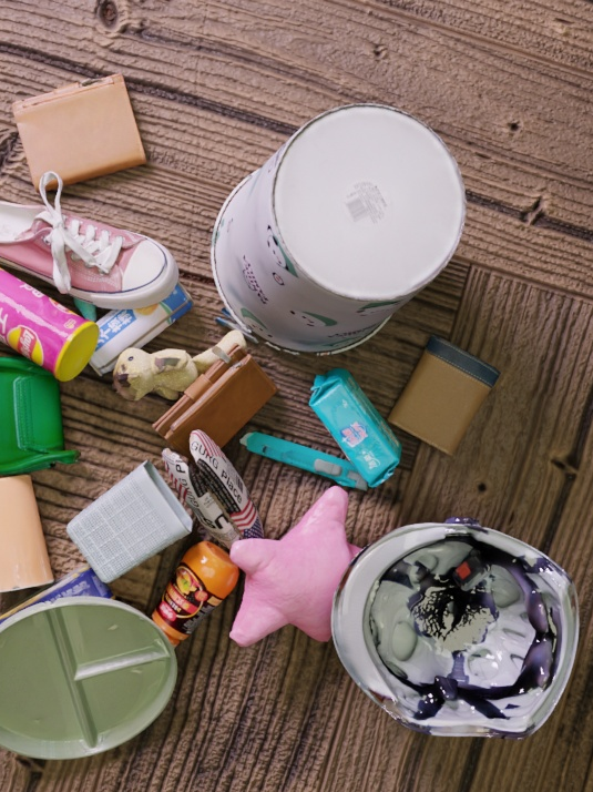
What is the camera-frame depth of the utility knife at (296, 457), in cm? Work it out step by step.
Edge pixels: (242, 437), (367, 483)
Real size across the line of sight ≈ 15.3 cm
Apparent size = √((367 - 242)² + (483 - 437)²) = 133 px
Focal length ≈ 1020 px
Depth = focal length · real size / apparent size = 1020 · 15.3 / 133 = 117.3 cm
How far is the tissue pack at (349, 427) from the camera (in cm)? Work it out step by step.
Edge pixels: (318, 374), (390, 476)
Real size across the line of sight ≈ 13.8 cm
Apparent size = √((390 - 318)² + (476 - 374)²) = 125 px
Depth = focal length · real size / apparent size = 1020 · 13.8 / 125 = 112.6 cm
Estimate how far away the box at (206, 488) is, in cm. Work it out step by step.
Edge pixels: (191, 431), (261, 537)
Real size across the line of sight ≈ 13.9 cm
Apparent size = √((261 - 191)² + (537 - 431)²) = 127 px
Depth = focal length · real size / apparent size = 1020 · 13.9 / 127 = 111.6 cm
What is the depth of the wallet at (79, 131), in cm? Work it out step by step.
Edge pixels: (23, 151), (136, 119)
Real size across the line of sight ≈ 13.2 cm
Apparent size = √((136 - 23)² + (151 - 119)²) = 117 px
Depth = focal length · real size / apparent size = 1020 · 13.2 / 117 = 115.1 cm
